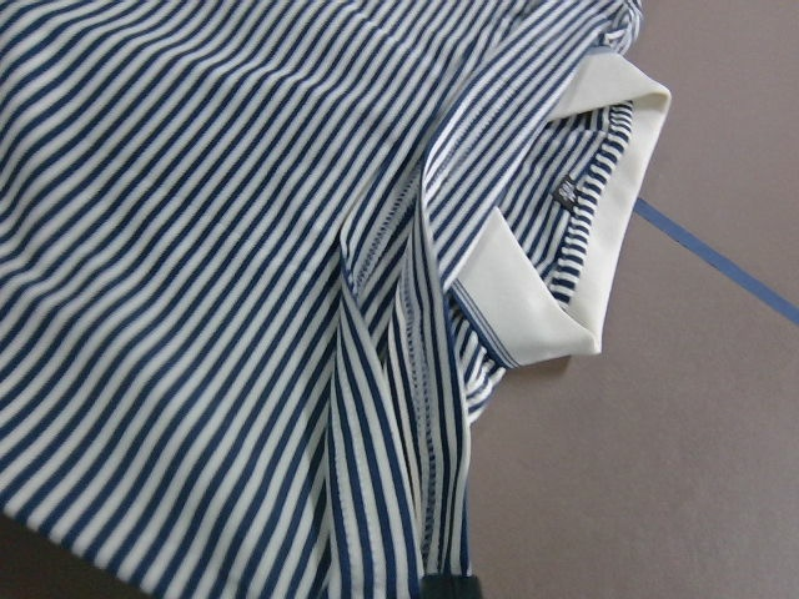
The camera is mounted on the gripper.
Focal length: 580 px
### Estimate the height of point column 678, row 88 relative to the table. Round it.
0 centimeters.

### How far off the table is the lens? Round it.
21 centimeters.

